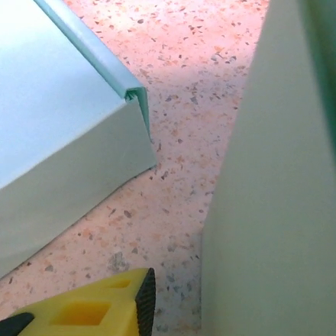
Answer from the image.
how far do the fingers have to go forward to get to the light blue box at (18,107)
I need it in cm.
1.9 centimetres
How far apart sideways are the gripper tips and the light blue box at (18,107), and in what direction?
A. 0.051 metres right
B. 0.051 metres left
B
